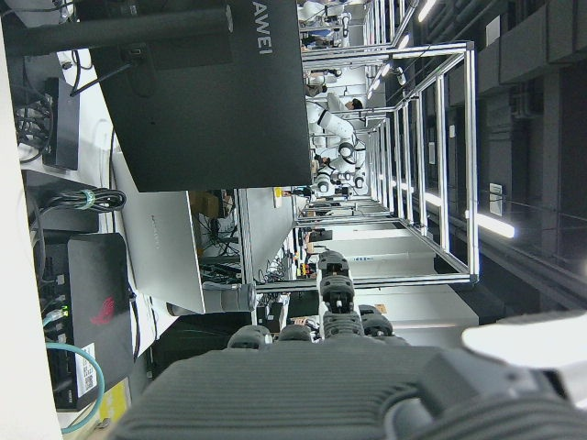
In camera coordinates, the spot at (433, 355) has a depth of 8.5 cm.
As for the spot at (141, 191) and the spot at (494, 350), the farther away is the spot at (141, 191).
Taking depth into account, the spot at (494, 350) and the spot at (255, 62) are 60.0 cm apart.
Looking through the camera, the spot at (169, 381) is about 9.6 cm away.
From the viewpoint of this photo, the spot at (255, 62) is 61.3 cm away.
The distance from the spot at (449, 380) to the spot at (169, 381) is 6.0 cm.
Relative to the camera, the spot at (250, 40) sits at a depth of 59.7 cm.
